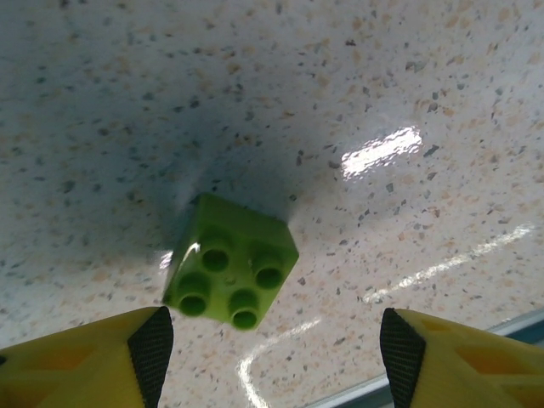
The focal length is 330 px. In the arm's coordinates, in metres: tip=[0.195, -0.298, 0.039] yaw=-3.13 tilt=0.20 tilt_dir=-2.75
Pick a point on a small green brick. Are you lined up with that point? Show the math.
Small green brick: pixel (230, 272)
Where the gripper would land: (271, 304)
Offset right in the image: about -0.012 m
Offset up in the image: about 0.013 m
Image right, in the arm's axes = (cos(yaw), sin(yaw)) = (cos(-3.13), sin(-3.13)) = (-1.000, -0.012)
Image up, in the arm's axes = (-sin(yaw), cos(yaw)) = (0.012, -1.000)
Move = offset right * image right + offset up * image up = -0.012 * (-1.000, -0.012) + 0.013 * (0.012, -1.000) = (0.012, -0.013) m
Target = tip + move = (0.195, -0.298) + (0.012, -0.013) = (0.207, -0.311) m
Length of the move = sqrt(0.012^2 + (-0.013)^2) = 0.018 m
Lined up (within 0.02 m)? 0.018 < 0.02, so yes
